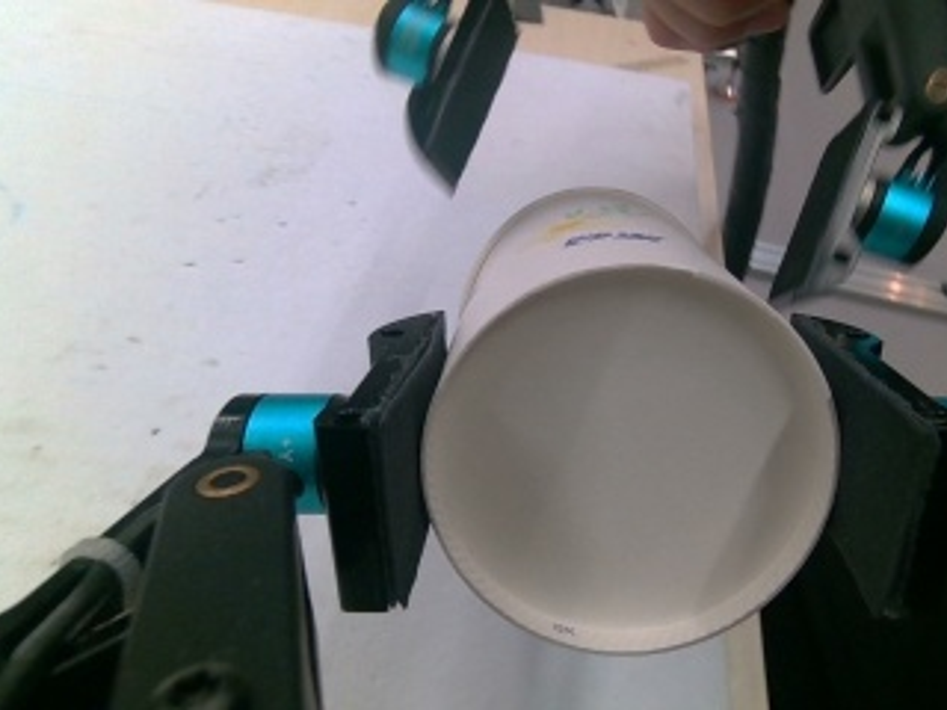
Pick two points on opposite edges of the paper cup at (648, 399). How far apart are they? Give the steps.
Actual size ≈ 5.2 cm
Opposite edges: (472, 588), (747, 294)
Size in pixels = √((747 - 472)² + (588 - 294)²) = 403 px
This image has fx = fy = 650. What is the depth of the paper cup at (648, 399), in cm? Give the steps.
Depth = focal length · actual size / size in pixels = 650 · 5.2 / 403 = 8.4 cm
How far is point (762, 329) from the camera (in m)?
0.080
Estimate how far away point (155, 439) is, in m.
0.220
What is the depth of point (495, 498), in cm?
8.4
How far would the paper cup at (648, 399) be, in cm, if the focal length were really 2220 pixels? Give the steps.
Depth = focal length · actual size / size in pixels = 2220 · 5.2 / 403 = 28.6 cm
